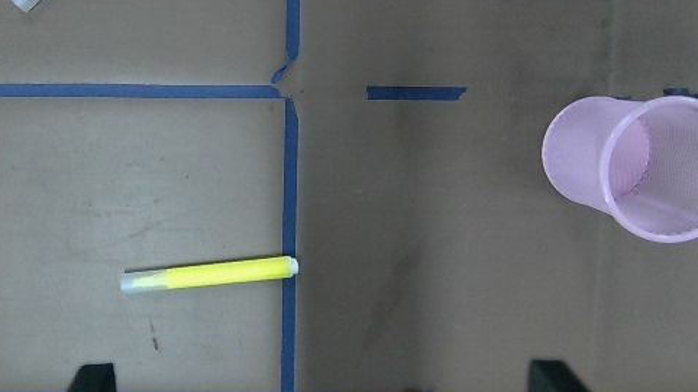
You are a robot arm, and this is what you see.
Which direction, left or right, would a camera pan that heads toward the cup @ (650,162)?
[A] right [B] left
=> A
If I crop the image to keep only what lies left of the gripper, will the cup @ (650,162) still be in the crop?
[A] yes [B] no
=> B
